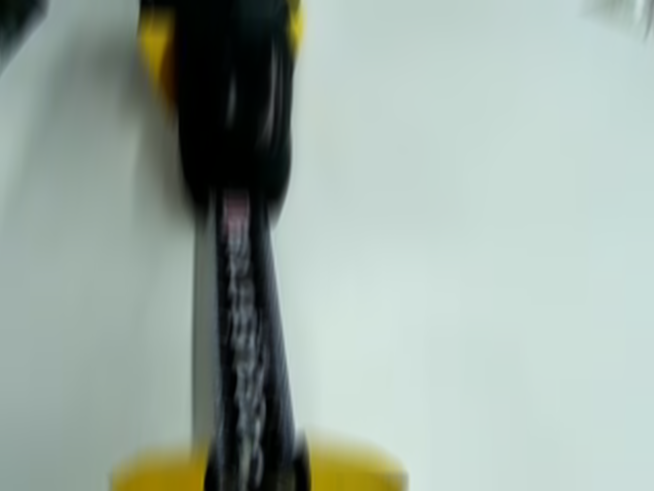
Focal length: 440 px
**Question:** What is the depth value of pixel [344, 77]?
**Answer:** Approx. 27.6 centimeters

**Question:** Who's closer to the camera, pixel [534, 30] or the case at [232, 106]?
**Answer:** The case at [232, 106]

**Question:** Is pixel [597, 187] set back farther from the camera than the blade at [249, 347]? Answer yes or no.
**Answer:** Yes

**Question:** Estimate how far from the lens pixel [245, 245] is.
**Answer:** Approx. 16.2 centimeters

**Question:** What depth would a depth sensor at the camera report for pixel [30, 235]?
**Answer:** Approx. 16.8 centimeters

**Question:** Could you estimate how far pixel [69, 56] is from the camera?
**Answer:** Approx. 25.8 centimeters

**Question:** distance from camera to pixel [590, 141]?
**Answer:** Approx. 29.0 centimeters

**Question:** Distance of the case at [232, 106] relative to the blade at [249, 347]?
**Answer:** Approx. 8.4 centimeters

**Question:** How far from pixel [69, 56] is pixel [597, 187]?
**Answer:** Approx. 38.1 centimeters

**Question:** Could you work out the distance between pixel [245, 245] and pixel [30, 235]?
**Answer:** Approx. 10.4 centimeters

